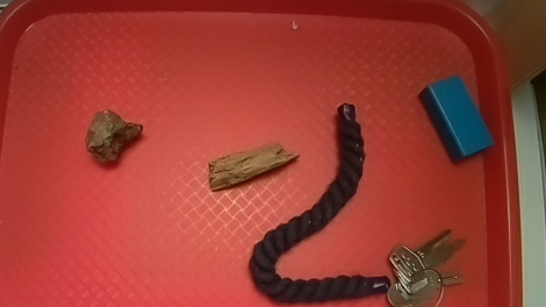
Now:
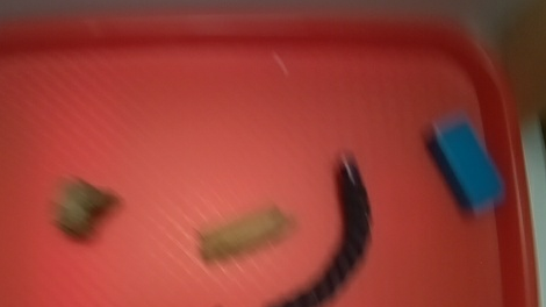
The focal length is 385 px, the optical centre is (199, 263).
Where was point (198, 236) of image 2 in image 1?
[208, 166]
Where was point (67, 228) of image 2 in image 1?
[96, 156]
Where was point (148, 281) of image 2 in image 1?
[162, 203]
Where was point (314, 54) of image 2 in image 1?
[321, 16]
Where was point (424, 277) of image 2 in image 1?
[413, 216]
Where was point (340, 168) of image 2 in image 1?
[340, 115]
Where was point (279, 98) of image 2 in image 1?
[288, 52]
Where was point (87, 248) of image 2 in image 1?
[112, 173]
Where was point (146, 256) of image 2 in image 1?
[162, 181]
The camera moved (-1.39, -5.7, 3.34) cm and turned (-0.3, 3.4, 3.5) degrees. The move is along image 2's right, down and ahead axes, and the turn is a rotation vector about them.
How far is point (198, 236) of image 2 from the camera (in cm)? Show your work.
Same point in image 1: (208, 166)
Lens distortion: small
Corrected for the turn = (208, 166) rotated by (0.3, -3.4, -3.5) degrees = (179, 164)
Parallax in y = 164 - 236 = -72 px
Pixels from centre = 164 - 263 = -99 px
Depth = (focal length * move down - pixels from centre * move ahead) / parallax = (385 * (-5.7) - (-99) * 3.34) / (-72) = (-2194.5 - (-330.66)) / (-72) = -1863.84 / (-72) = 25.9 cm
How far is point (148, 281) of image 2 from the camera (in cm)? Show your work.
Same point in image 1: (162, 203)
Lens distortion: small
Corrected for the turn = (162, 203) rotated by (0.3, -3.4, -3.5) degrees = (135, 204)
Parallax in y = 204 - 281 = -77 px
Pixels from centre = 204 - 263 = -59 px
Depth = (focal length * move down - pixels from centre * move ahead) / parallax = (385 * (-5.7) - (-59) * 3.34) / (-77) = (-2194.5 - (-197.06)) / (-77) = -1997.44 / (-77) = 25.9 cm
